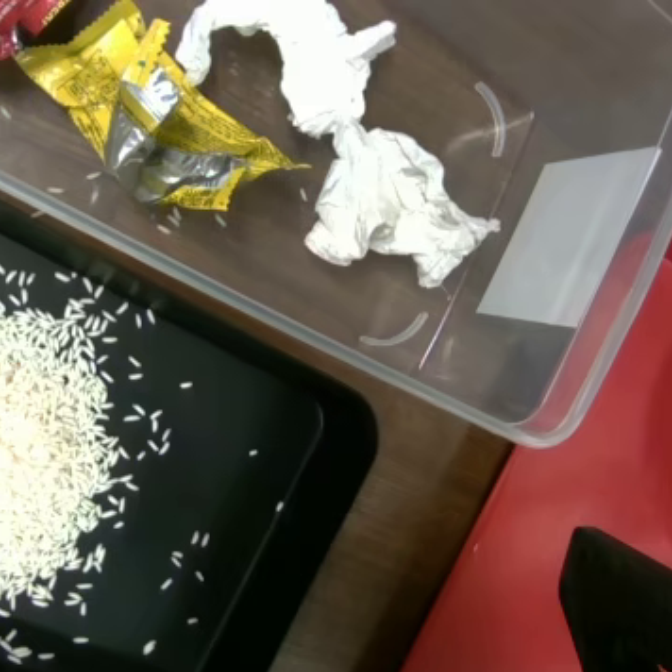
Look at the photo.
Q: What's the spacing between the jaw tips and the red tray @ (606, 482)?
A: The distance from the fingertips to the red tray @ (606, 482) is 12.9 inches.
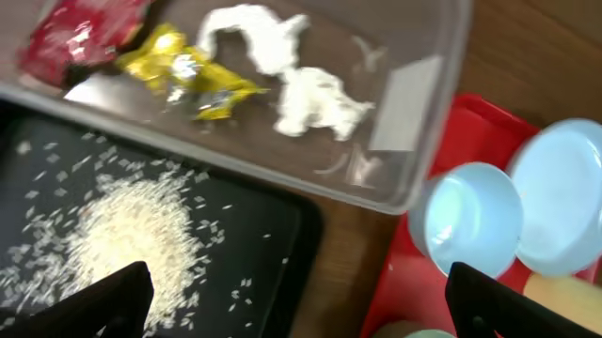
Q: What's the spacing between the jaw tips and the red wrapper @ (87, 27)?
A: The distance from the fingertips to the red wrapper @ (87, 27) is 9.6 inches.
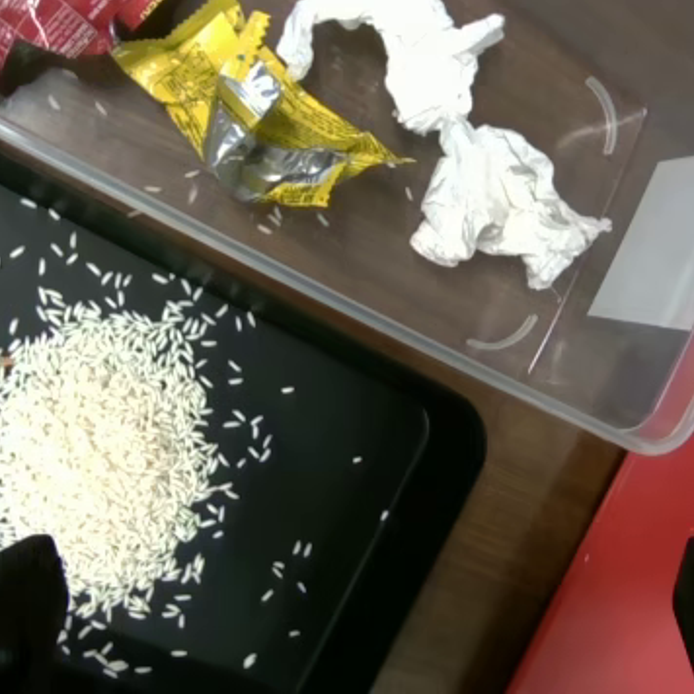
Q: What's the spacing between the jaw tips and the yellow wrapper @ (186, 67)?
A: The distance from the fingertips to the yellow wrapper @ (186, 67) is 8.7 inches.
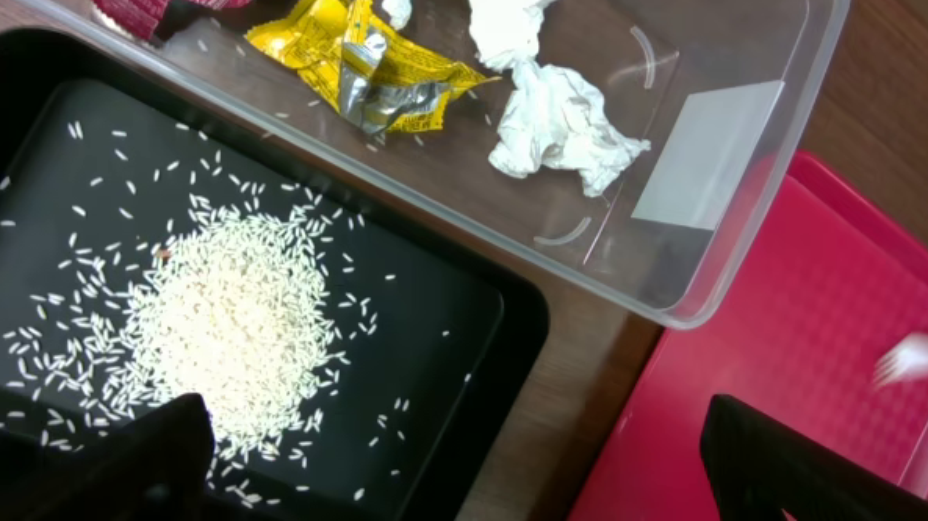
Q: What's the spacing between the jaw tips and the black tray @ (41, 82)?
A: The distance from the fingertips to the black tray @ (41, 82) is 9.6 inches.
